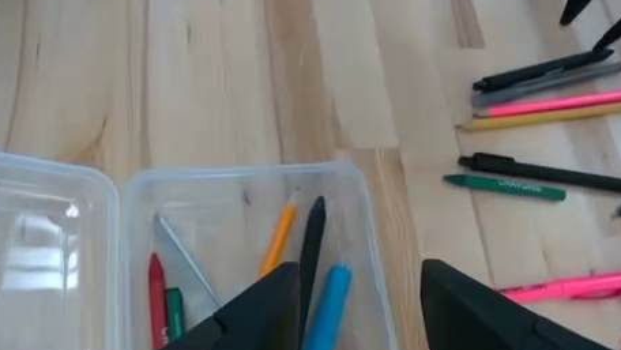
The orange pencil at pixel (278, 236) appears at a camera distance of 251 millimetres.
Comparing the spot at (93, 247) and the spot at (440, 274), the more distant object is the spot at (93, 247).
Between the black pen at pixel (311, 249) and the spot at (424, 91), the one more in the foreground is the black pen at pixel (311, 249).
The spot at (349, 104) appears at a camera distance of 300 millimetres.
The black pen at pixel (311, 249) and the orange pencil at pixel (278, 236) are 20 millimetres apart.
